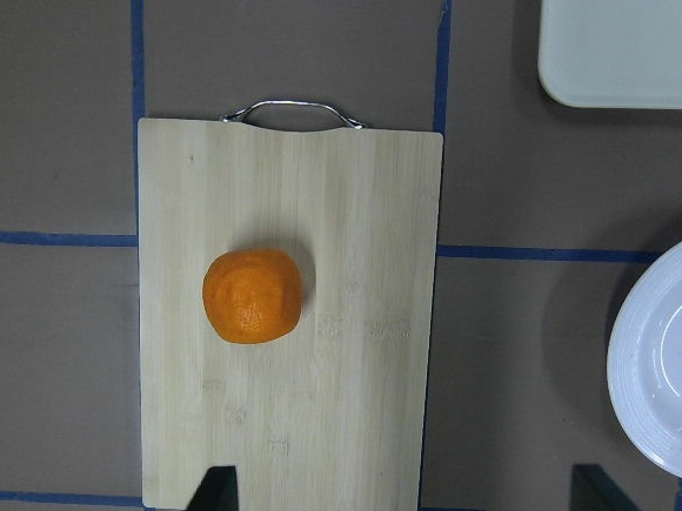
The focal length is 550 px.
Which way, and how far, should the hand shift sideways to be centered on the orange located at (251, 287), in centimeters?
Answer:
Left by 8.9 centimeters.
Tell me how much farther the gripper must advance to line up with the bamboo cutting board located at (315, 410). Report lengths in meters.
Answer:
0.302 meters.
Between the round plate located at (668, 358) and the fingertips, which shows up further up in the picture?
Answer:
The round plate located at (668, 358).
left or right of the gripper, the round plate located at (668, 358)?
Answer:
Right.
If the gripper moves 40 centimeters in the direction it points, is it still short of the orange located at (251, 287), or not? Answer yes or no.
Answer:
No.
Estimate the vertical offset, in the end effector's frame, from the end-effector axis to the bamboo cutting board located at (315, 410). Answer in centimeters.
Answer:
Down by 8.7 centimeters.
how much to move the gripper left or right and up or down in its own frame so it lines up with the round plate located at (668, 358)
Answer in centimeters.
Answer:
Right by 25.0 centimeters, then down by 4.1 centimeters.
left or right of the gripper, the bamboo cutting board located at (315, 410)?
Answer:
Left.
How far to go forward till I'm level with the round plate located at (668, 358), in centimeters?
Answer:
30.3 centimeters.
